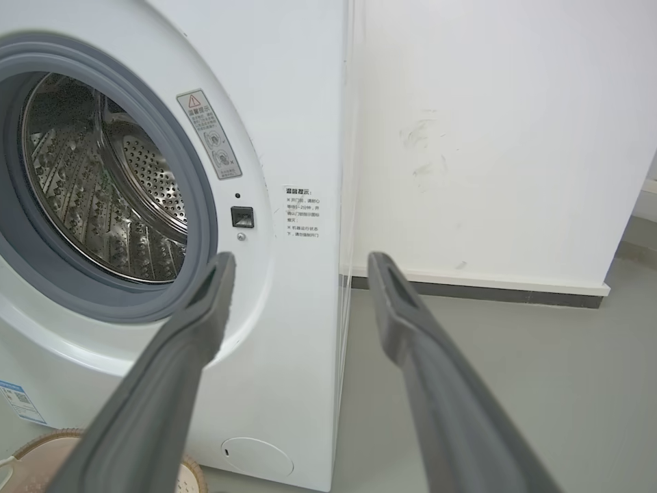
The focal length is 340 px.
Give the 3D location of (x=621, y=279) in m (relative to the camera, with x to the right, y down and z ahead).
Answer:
(0.907, 0.101, 1.099)

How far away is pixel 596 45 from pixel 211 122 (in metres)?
0.815

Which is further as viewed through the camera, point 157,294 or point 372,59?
point 372,59

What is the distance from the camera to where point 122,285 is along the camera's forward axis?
1.596 feet

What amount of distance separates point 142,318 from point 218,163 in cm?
24.9

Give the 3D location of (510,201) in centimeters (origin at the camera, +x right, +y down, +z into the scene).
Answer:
(44.5, -11.1, 86.9)

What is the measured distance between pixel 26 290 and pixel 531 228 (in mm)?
1053

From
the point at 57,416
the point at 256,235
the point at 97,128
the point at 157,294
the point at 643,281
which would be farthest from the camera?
the point at 643,281

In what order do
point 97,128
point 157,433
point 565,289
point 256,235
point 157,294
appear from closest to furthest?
1. point 157,433
2. point 256,235
3. point 157,294
4. point 97,128
5. point 565,289

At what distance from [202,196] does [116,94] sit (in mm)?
118

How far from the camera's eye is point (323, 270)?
0.330m

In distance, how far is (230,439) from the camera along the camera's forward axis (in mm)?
497

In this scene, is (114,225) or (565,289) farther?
(565,289)

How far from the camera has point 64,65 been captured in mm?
278

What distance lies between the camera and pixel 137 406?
0.193 ft

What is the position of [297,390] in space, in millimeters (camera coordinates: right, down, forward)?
(-40, 180, 420)

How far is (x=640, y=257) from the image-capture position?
1.189m

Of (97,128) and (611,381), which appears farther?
(611,381)

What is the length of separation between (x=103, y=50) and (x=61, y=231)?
34.7 centimetres

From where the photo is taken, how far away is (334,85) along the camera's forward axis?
0.828 feet

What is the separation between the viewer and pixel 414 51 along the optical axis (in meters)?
0.740

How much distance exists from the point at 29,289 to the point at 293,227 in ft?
1.379

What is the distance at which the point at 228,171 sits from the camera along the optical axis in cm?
31.4
